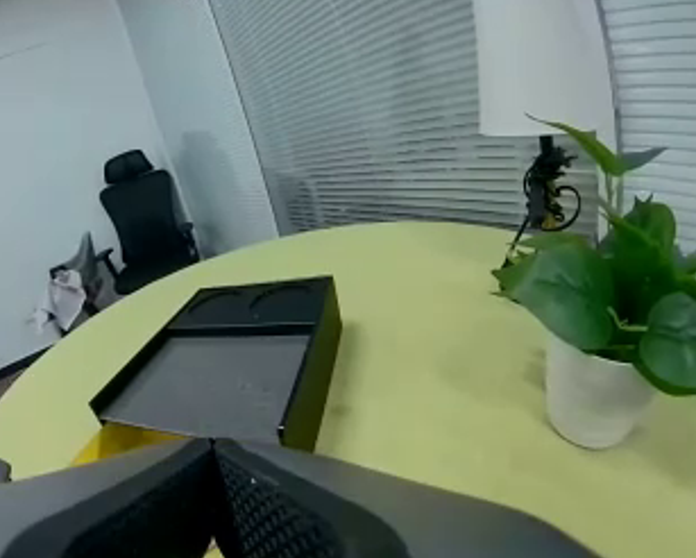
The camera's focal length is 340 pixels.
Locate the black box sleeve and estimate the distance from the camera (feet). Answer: [230, 384], 1.0 ft
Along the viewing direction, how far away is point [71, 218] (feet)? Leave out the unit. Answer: 5.8
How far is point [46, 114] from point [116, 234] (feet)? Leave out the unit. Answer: 3.3
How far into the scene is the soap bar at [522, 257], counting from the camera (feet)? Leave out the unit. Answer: not found
